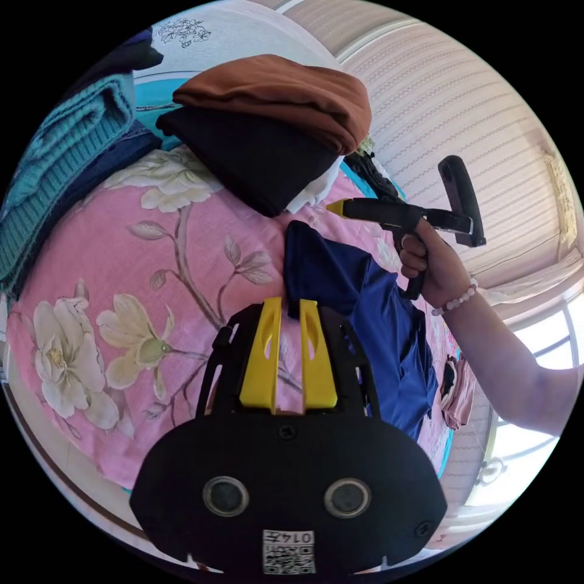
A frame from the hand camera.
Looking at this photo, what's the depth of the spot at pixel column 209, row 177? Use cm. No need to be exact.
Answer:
19 centimetres
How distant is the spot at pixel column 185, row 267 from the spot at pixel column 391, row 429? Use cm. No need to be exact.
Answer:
19 centimetres
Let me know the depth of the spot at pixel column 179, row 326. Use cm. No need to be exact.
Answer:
13 centimetres
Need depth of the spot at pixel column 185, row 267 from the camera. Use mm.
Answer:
146 millimetres
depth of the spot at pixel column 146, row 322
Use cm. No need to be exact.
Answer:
11 centimetres
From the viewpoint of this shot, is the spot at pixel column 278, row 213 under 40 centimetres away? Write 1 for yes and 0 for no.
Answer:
1
